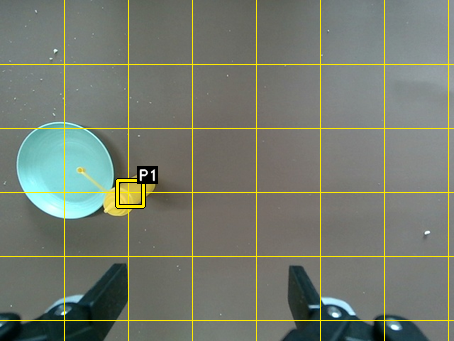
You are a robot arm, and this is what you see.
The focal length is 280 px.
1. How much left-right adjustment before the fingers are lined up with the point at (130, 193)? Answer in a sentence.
It's 14.6 cm to the left.
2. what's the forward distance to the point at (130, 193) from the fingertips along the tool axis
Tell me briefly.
About 28.5 cm, forward only.
